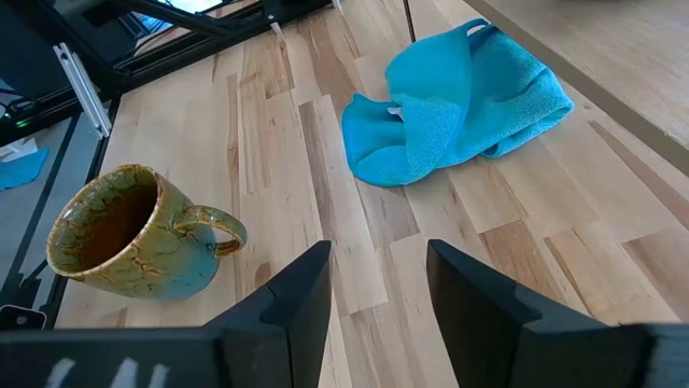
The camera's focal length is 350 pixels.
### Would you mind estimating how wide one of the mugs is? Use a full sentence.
The physical width of one of the mugs comes out to 3.6 inches.

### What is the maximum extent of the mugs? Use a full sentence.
A ruler laid along the mugs would read about 5.2 inches.

